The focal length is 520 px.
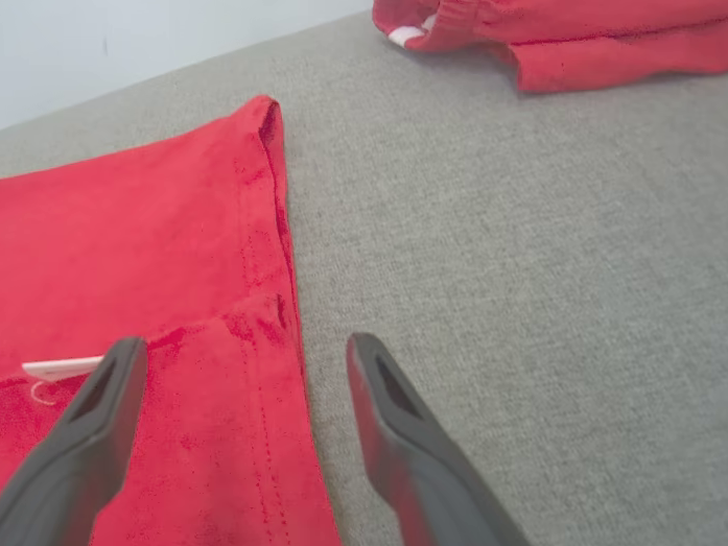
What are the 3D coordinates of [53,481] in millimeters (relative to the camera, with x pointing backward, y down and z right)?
(-63, 29, -43)

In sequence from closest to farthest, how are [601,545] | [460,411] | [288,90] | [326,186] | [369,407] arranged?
[369,407], [601,545], [460,411], [326,186], [288,90]

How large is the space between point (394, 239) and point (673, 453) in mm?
110

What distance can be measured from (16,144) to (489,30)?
0.316m

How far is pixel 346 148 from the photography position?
0.832ft

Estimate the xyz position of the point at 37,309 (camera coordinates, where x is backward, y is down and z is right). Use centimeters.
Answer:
(-19.9, 1.4, -13.9)

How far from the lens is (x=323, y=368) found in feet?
0.550

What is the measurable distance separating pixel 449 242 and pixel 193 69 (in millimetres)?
294

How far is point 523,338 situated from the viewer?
0.169 m

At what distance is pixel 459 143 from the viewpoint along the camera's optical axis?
24.5cm

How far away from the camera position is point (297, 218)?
0.220 meters

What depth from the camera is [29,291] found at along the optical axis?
20.8cm

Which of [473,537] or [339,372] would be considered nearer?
[473,537]

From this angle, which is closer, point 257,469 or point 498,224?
point 257,469

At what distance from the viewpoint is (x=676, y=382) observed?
15.5 cm

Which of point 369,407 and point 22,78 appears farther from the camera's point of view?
point 22,78

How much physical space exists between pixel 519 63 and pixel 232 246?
0.156 meters

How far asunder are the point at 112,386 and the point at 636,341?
14.7 centimetres

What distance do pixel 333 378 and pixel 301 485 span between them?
0.129 feet

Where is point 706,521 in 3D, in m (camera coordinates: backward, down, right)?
(-0.129, 0.059, 0.080)

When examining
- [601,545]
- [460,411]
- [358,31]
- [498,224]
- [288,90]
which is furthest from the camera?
[358,31]

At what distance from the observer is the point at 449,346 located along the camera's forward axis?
16.9 cm

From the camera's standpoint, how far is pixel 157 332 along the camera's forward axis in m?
0.177
